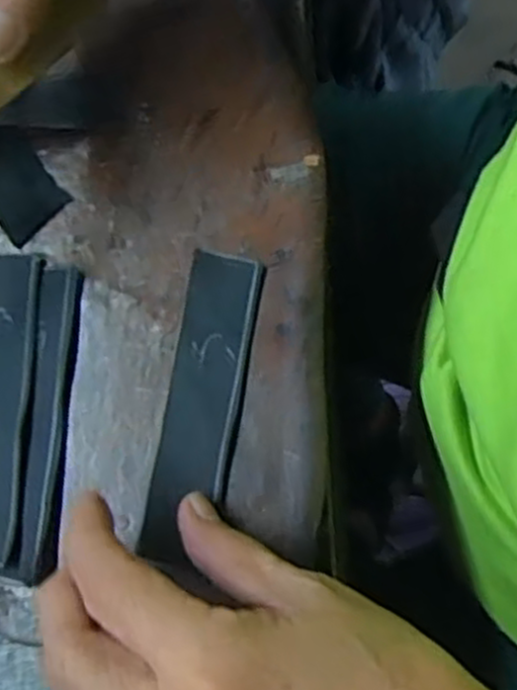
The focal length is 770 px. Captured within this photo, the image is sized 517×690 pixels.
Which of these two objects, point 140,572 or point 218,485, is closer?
point 140,572

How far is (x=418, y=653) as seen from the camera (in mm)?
209

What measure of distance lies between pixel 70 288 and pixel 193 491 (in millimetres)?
96

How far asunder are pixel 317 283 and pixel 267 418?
2.20 inches

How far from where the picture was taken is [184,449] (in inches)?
11.17

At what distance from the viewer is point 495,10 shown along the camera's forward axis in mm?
1229

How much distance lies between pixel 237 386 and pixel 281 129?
10.9 cm

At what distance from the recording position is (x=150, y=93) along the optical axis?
1.111 feet

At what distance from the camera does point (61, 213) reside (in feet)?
1.070

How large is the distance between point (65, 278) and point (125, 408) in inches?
2.32

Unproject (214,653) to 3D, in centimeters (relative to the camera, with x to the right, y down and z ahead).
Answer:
(-1.2, 8.1, 19.7)

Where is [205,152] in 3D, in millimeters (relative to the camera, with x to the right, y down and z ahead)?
(-20, -76, 326)

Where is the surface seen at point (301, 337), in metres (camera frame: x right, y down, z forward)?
(0.016, -0.002, 0.290)

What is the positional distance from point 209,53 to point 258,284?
0.345ft

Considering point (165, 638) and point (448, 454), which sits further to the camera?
point (448, 454)

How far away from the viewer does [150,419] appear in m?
0.291

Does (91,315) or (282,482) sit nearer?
(282,482)

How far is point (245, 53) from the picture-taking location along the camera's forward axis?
33.8 centimetres

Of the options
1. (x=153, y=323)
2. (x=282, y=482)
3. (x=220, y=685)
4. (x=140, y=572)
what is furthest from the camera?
(x=153, y=323)

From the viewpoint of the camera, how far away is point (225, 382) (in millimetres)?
289

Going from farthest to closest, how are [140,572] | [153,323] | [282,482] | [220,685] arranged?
[153,323], [282,482], [140,572], [220,685]

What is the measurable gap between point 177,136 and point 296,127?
0.158 ft

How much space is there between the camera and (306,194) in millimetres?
312
